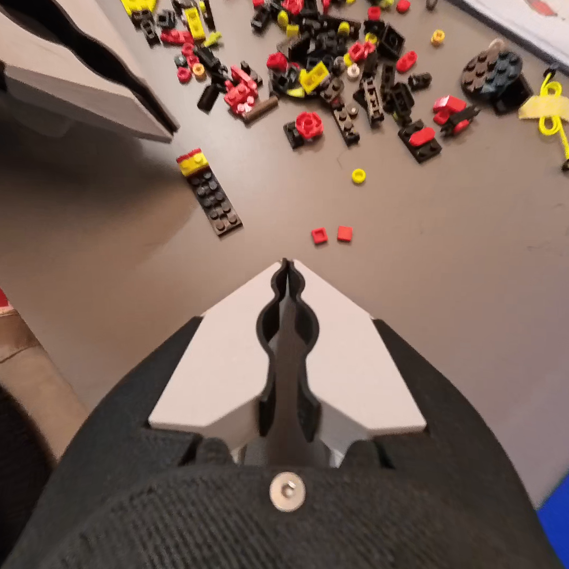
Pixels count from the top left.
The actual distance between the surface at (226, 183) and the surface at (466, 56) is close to 18.1 cm.
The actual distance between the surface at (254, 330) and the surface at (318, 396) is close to 2.9 cm.
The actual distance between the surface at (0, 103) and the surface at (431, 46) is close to 28.7 cm.
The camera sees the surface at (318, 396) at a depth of 7.0 cm.
